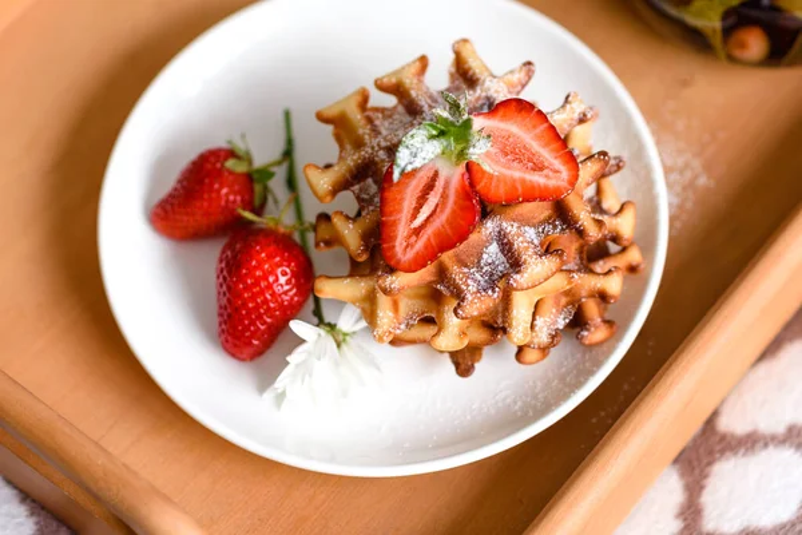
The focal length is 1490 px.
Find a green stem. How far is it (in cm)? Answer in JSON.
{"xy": [300, 205], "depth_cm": 56.0}
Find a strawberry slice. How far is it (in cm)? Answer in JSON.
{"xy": [425, 213], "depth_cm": 47.3}
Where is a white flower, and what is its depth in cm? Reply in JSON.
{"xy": [326, 363], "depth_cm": 51.7}
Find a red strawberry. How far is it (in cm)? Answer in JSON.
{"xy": [259, 288], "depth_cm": 51.9}
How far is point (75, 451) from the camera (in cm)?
47.8
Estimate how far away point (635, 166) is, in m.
0.552
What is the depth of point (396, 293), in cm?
48.8
